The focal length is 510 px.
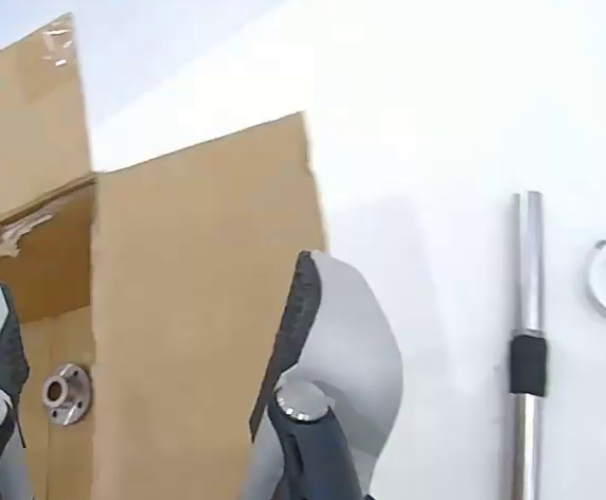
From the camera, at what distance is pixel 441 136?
1.320ft

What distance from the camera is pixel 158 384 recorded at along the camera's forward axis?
0.745 ft

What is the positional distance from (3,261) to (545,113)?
1.272 ft

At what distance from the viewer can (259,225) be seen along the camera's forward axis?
24.5 centimetres

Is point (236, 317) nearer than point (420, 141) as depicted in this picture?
Yes

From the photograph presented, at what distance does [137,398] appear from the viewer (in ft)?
0.748

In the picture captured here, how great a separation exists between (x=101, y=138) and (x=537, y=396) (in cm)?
45.8

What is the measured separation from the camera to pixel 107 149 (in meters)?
0.521

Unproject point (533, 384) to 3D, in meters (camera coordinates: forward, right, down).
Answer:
(0.318, 0.125, 0.075)

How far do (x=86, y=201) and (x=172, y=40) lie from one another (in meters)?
1.394

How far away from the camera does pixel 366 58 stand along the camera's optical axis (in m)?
0.446

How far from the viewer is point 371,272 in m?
0.387

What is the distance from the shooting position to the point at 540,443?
31.5 centimetres

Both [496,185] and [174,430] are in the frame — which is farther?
[496,185]

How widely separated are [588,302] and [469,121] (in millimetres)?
144

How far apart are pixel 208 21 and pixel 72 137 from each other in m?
1.345

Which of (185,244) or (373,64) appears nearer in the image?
(185,244)

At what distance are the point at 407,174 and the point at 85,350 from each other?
311 millimetres

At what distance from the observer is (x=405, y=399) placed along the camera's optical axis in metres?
0.350

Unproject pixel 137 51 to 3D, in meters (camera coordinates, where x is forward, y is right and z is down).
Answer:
(1.568, -0.526, -0.641)

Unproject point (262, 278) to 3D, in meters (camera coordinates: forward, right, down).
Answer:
(0.233, -0.020, 0.012)
